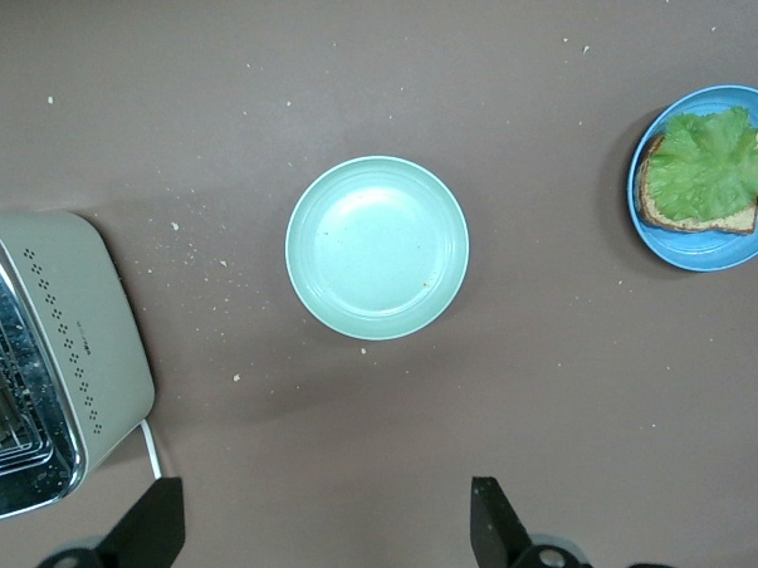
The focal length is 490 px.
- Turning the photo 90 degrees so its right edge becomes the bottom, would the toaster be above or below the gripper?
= above
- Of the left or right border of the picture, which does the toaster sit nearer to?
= left
